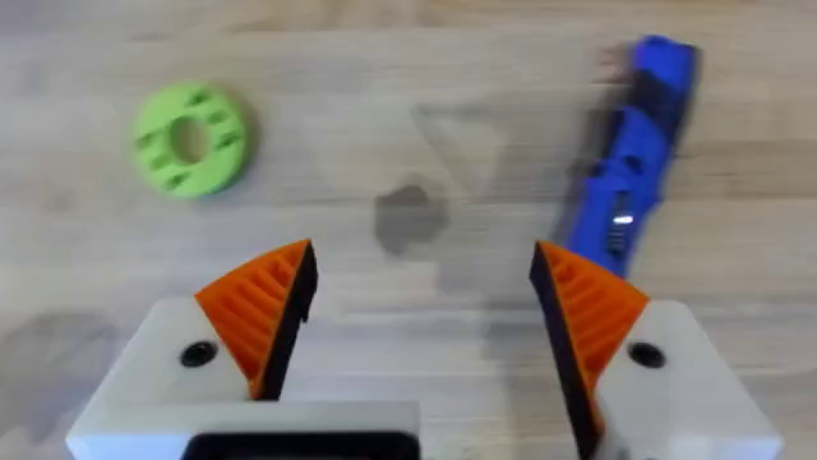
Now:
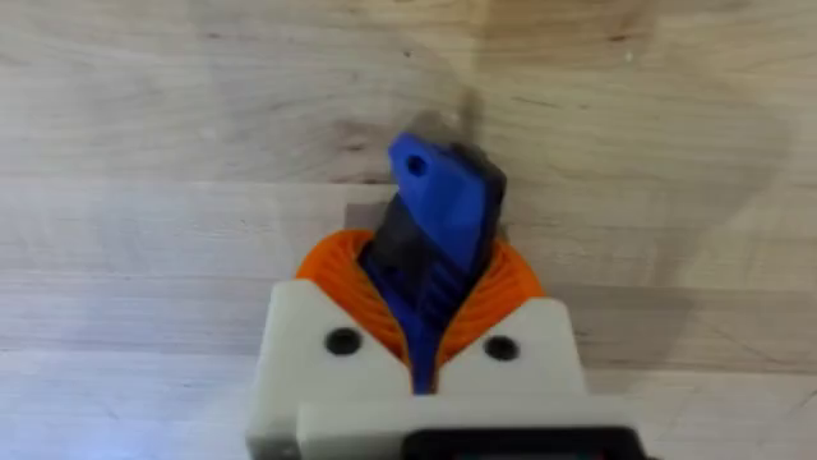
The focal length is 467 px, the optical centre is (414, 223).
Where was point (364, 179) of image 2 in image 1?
[597, 79]
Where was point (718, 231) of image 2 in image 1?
[799, 98]
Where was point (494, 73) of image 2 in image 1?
[668, 17]
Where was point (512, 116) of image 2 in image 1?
[679, 39]
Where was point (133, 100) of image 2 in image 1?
[475, 43]
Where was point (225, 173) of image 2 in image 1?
[520, 80]
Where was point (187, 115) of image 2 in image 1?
[503, 49]
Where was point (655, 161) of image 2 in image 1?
[758, 59]
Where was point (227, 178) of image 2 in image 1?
[521, 83]
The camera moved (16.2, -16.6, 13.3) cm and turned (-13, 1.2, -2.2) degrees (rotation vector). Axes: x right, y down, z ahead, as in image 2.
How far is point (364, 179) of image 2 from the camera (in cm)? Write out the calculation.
Same point in image 1: (597, 79)
Lens distortion: small
With the camera's turn undone = (597, 79) rotated by (13, -1.2, 2.2) degrees = (612, -38)
Parallax in x = 612 − 364 = 248 px
Pixels from centre = 612 − 414 = 198 px
Depth = (focal length × move right − pixels from centre × move ahead) / parallax = (467 × 16.2 − 198 × 13.3) / 248 = (7565.4 − 2633.4) / 248 = 4932 / 248 = 19.9 cm
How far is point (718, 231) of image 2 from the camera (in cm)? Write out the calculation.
Same point in image 1: (799, 98)
Lens distortion: small
With the camera's turn undone = (799, 98) rotated by (13, -1.2, 2.2) degrees = (823, -5)
Parallax in y = -5 − 231 = -236 px
Pixels from centre = -5 − 223 = -228 px
Depth = (focal length × move down − pixels from centre × move ahead) / parallax = (467 × (-16.6) − (-228) × 13.3) / (-236) = (-7752.2 − (-3032.4)) / (-236) = -4719.8 / (-236) = 20.0 cm
